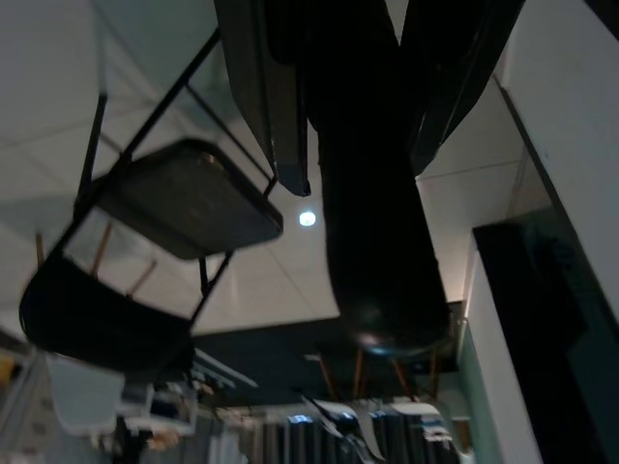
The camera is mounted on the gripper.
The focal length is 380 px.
How much further from the camera does the spot at 214,246 appear to be than the spot at 259,133? -> 93.5cm
distance camera the spot at 210,163 -> 77.3cm
depth check: the spot at 125,68 beyond the spot at 582,234? (yes/no) -> yes
Find the real distance, not the image one, between the spot at 171,333 and the spot at 125,68. -> 69.3cm
Looking at this photo, what's the depth of the spot at 281,228? -> 96.6cm
Need depth of the spot at 171,333 from the camera. -> 95.1cm
Work out how far the spot at 259,133 is from the spot at 214,246. -> 96.8cm
Compute the norm of the vector from the spot at 210,163 to the spot at 281,228. -> 26.5cm
